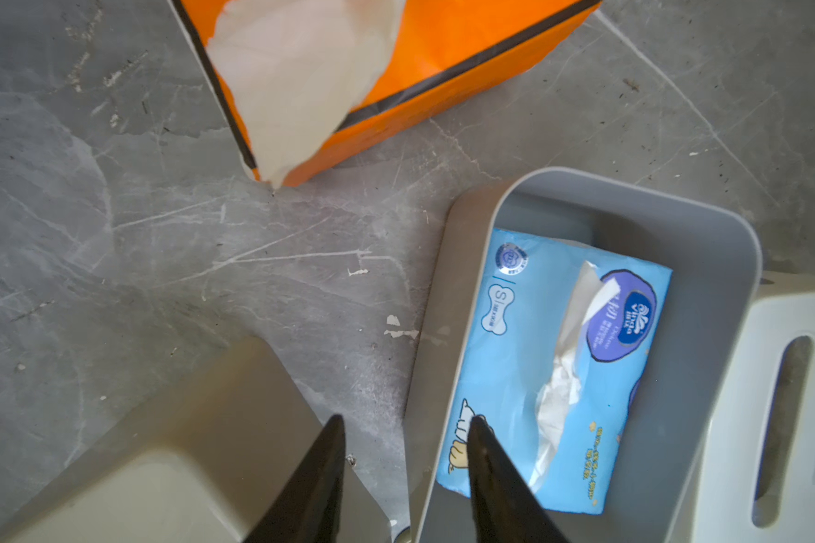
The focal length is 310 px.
- Picture-wise, does getting the orange box at <475, 35> to the purple badge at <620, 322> require moving it down or up?
- down
- Would a person carrying the orange box at <475, 35> over to the purple badge have to move it toward the right or the left side of the photo?
- right
- is the robot's gripper to the right of the blue tissue pack?
- no
- Tell me if the blue tissue pack is up or down from the orange box at <475, 35> in this photo.
- down
